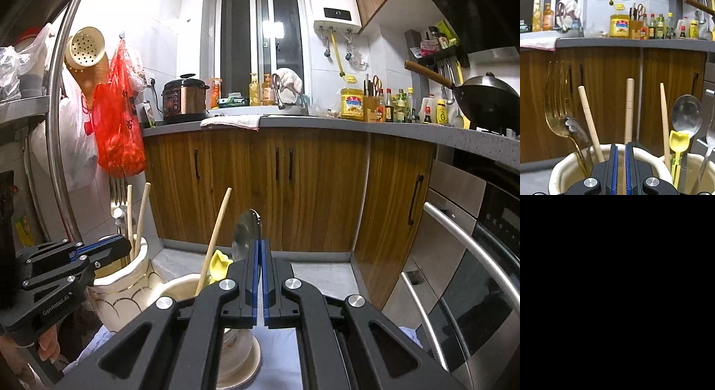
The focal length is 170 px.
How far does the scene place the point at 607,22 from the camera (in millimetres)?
1387

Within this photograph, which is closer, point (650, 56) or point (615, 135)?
point (650, 56)

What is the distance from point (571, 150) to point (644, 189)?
1017mm

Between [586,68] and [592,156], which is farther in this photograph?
[586,68]

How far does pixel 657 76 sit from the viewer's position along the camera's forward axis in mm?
904

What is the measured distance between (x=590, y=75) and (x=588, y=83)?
48 millimetres

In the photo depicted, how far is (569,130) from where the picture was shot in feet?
0.421

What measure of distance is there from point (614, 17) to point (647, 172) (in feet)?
4.518

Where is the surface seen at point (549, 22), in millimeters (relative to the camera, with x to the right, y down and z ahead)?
(-571, -637, 1258)

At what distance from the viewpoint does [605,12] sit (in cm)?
136.5

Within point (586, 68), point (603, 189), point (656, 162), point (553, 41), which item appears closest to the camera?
point (603, 189)

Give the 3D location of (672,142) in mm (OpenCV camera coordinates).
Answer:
(63, 51, 183)

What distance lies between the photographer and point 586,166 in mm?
129

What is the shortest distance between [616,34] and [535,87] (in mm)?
785

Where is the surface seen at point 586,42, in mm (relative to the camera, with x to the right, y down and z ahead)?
(-159, -287, 844)

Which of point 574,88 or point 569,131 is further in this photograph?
point 574,88

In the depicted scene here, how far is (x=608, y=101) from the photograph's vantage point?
101.5cm

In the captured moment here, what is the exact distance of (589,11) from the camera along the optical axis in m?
1.332

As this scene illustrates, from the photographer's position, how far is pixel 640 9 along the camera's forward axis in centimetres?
128.7

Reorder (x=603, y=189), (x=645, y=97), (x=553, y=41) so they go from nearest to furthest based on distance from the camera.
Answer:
(x=603, y=189) < (x=553, y=41) < (x=645, y=97)

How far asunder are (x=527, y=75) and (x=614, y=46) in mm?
497

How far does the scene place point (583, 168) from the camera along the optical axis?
12.8cm

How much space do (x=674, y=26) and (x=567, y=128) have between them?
1394 millimetres
